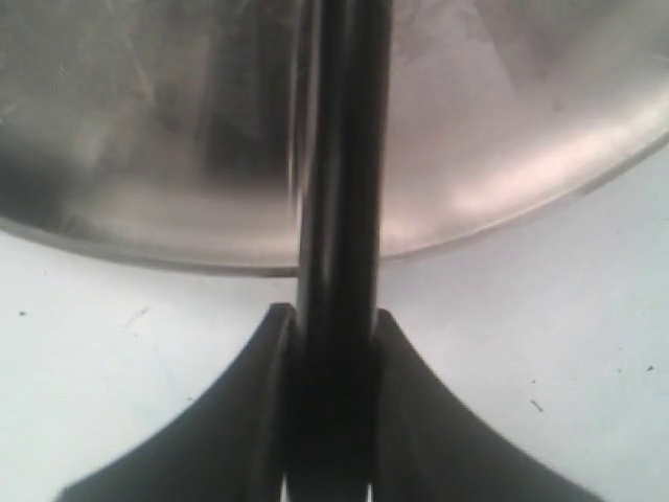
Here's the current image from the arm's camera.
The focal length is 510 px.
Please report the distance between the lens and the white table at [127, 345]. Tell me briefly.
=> The distance from the camera to the white table at [127, 345] is 5.4in.
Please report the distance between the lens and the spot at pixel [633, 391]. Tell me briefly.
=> The distance from the camera to the spot at pixel [633, 391] is 6.7in.
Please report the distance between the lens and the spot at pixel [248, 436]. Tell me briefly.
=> The distance from the camera to the spot at pixel [248, 436] is 2.7in.
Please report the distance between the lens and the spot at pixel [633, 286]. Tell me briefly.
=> The distance from the camera to the spot at pixel [633, 286] is 6.0in.
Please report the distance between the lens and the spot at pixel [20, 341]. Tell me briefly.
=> The distance from the camera to the spot at pixel [20, 341] is 5.3in.
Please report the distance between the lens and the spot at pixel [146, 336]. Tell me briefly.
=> The distance from the camera to the spot at pixel [146, 336] is 5.4in.
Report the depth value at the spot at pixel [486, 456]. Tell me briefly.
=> The spot at pixel [486, 456] appears at a camera distance of 2.6in.
